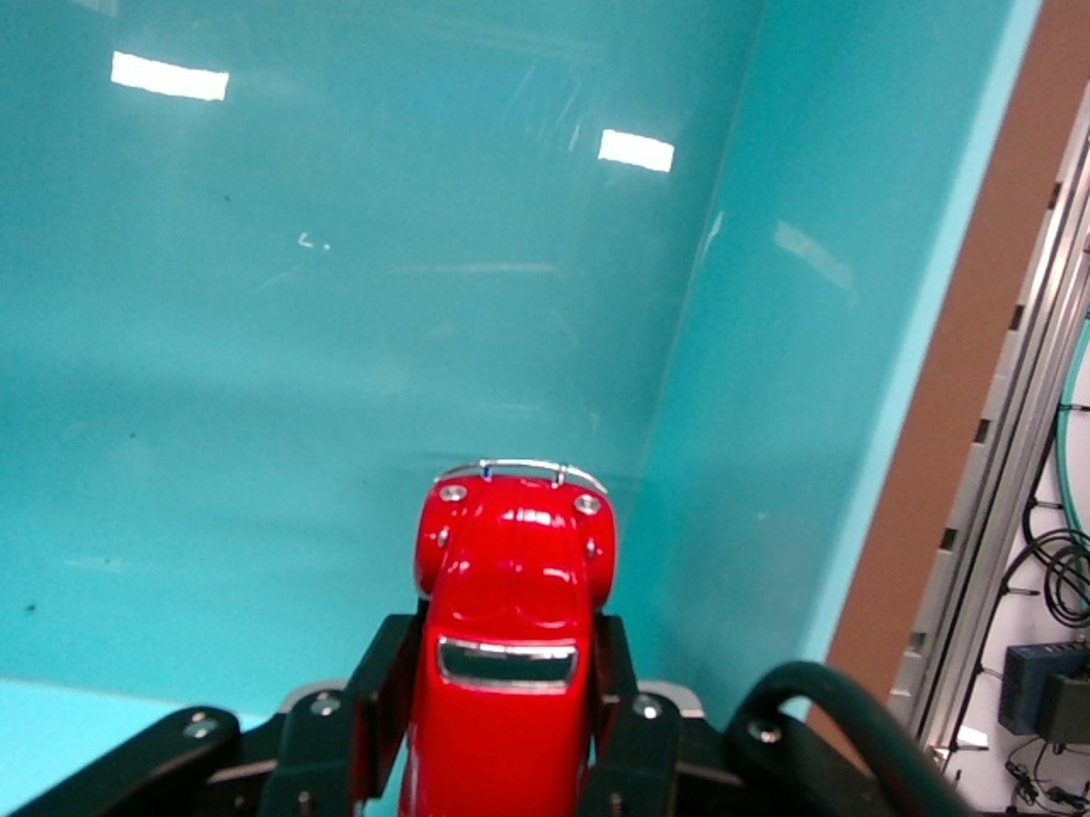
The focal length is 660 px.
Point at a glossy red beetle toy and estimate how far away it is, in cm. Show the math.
Pixel: (516, 543)
Edge pixels: (423, 635), (590, 646)
Size in pixels = √((590 - 423)² + (646 - 635)²) = 167 px
Physical size ≈ 3.2 cm
Distance = focal length × physical size / size in pixels = 660 × 3.2 / 167 = 12.6 cm
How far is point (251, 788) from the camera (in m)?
0.103
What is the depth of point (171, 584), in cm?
20.4
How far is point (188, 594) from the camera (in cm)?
20.5
